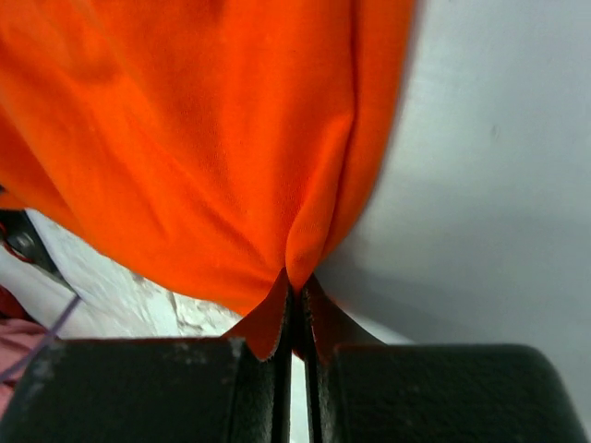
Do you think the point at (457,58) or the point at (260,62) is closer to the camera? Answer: point at (457,58)
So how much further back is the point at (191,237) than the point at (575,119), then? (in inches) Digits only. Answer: 3.2
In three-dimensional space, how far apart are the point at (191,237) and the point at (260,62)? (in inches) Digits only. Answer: 3.2
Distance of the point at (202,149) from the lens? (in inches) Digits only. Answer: 5.1
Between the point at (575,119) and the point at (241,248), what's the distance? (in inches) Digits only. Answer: 4.4
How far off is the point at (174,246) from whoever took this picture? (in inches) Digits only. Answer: 6.4
